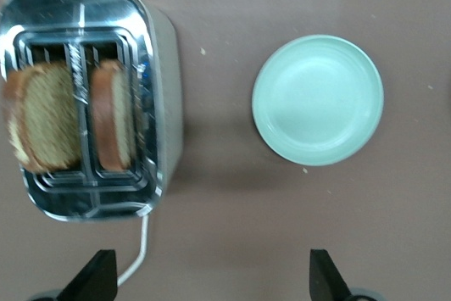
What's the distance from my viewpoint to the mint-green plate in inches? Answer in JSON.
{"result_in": 20.2}
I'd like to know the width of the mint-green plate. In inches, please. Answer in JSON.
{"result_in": 7.8}
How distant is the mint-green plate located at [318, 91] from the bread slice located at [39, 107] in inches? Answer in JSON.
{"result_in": 14.9}
